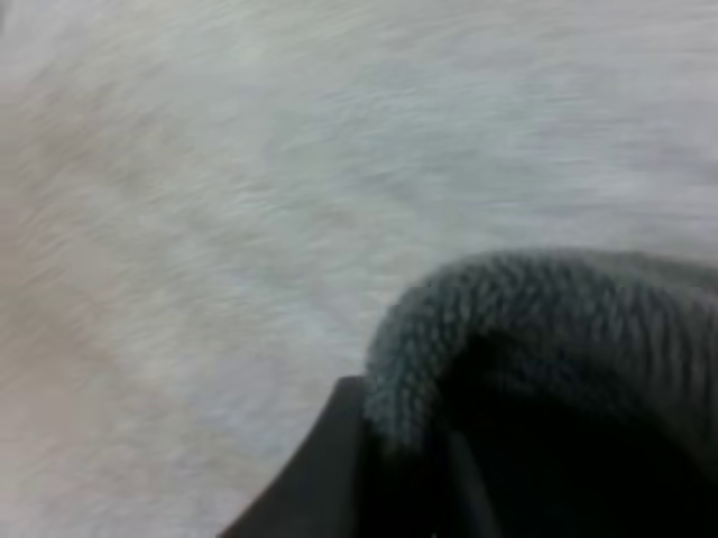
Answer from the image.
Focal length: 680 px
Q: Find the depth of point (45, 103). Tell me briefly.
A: Looking through the camera, point (45, 103) is about 14.5 inches away.
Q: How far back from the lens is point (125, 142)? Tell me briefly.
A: From the lens, point (125, 142) is about 13.0 inches away.
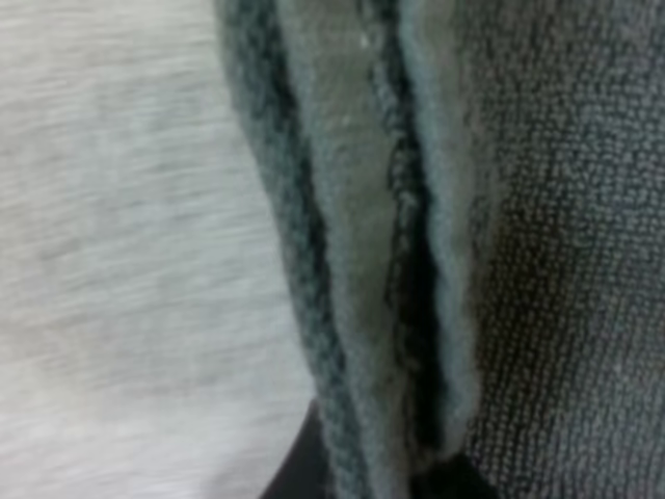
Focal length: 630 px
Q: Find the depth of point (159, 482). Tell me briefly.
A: Looking through the camera, point (159, 482) is about 4.9 inches away.
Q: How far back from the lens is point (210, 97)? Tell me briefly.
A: From the lens, point (210, 97) is about 3.8 inches away.
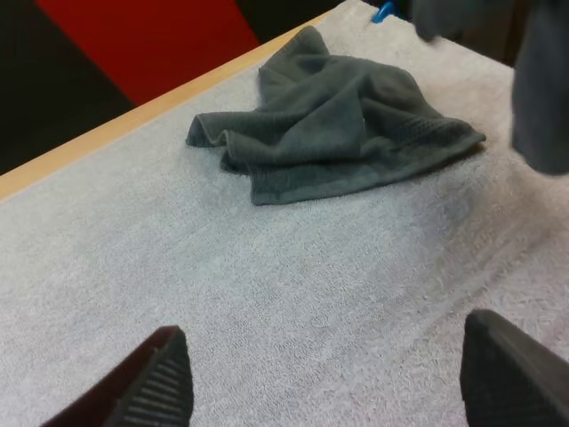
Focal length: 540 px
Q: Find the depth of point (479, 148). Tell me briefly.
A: Looking through the camera, point (479, 148) is about 24.5 inches away.
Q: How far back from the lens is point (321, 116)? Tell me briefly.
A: From the lens, point (321, 116) is about 23.9 inches away.
